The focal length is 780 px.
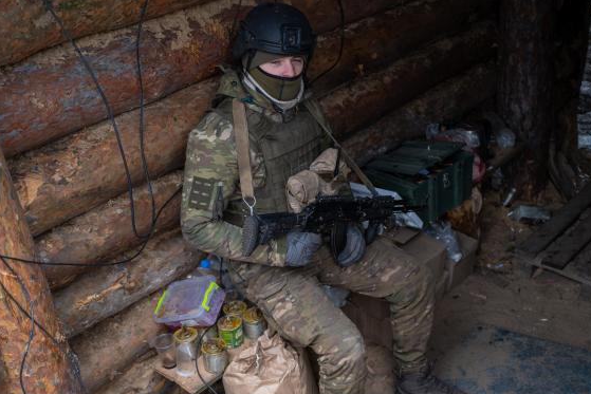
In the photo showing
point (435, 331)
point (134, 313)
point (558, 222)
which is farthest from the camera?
point (558, 222)

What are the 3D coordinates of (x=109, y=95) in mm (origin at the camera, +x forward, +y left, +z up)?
(3768, 894, 485)

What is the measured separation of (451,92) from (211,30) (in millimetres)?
2851

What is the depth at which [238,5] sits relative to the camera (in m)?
4.40

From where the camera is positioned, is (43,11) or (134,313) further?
(134,313)

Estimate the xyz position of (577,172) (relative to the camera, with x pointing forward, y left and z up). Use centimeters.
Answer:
(714, -256, 22)

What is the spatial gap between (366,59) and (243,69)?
1649mm

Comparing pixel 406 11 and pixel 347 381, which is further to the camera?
pixel 406 11

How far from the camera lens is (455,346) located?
5.18 m

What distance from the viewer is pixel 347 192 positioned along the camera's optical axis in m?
4.52

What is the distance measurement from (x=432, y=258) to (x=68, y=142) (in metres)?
2.60

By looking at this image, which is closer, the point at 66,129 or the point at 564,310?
the point at 66,129

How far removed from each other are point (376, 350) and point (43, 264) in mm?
2456

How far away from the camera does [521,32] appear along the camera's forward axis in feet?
21.4

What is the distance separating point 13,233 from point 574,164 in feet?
18.1

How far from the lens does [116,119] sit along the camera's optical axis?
12.7ft

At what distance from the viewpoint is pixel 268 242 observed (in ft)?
13.1

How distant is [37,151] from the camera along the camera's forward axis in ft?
11.7

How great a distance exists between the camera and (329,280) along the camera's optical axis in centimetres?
445

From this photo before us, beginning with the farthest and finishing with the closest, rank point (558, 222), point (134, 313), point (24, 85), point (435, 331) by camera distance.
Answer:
point (558, 222) > point (435, 331) > point (134, 313) > point (24, 85)

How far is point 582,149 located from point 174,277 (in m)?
4.46

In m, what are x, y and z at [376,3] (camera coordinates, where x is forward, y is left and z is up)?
(5.54, -0.57, 1.34)

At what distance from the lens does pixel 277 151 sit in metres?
4.11
